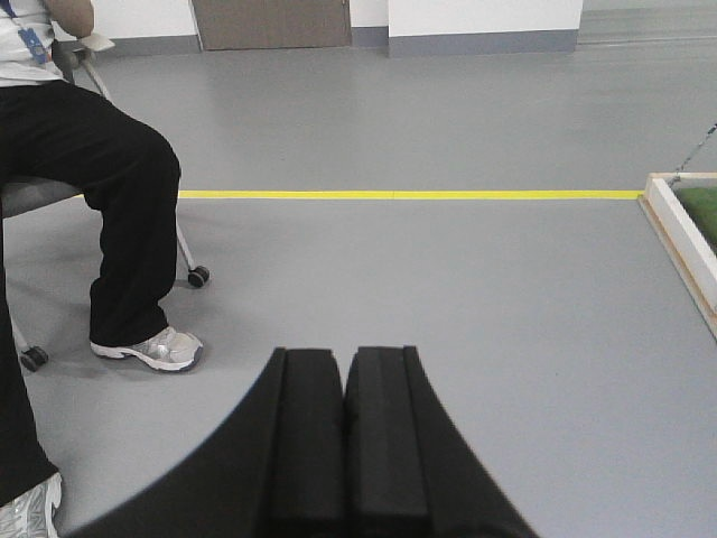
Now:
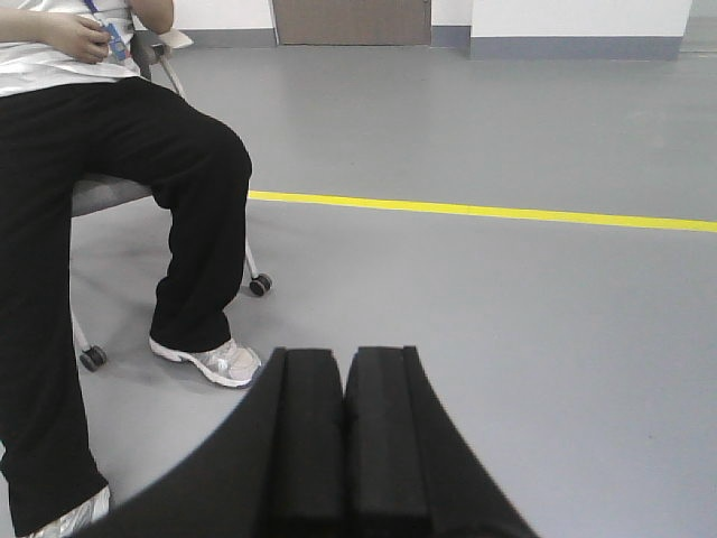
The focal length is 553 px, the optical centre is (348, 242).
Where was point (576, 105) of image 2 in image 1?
[486, 96]
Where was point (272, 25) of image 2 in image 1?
[195, 31]
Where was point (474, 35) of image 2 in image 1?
[392, 35]
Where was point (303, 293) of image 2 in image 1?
[240, 281]
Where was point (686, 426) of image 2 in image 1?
[584, 364]
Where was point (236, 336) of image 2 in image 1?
[175, 324]
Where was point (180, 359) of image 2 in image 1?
[123, 355]
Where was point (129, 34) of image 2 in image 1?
[49, 38]
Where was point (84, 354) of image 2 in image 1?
[24, 355]
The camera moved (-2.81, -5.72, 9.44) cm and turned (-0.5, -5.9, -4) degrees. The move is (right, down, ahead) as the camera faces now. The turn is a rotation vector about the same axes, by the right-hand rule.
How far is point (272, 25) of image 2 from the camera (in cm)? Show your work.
Match in image 1: (195, 31)
Lens distortion: small
Corrected for the turn = (195, 31) rotated by (0.5, 5.9, 4) degrees = (269, 22)
Disparity in x = 269 - 272 = -3 px, too small to triangulate
Depth by eye ≈ 334.7 cm
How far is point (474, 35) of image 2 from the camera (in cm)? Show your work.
Match in image 1: (392, 35)
Lens distortion: small
Corrected for the turn = (392, 35) rotated by (0.5, 5.9, 4) degrees = (465, 32)
Disparity in x = 465 - 474 = -9 px, too small to triangulate
Depth by eye ≈ 286.2 cm
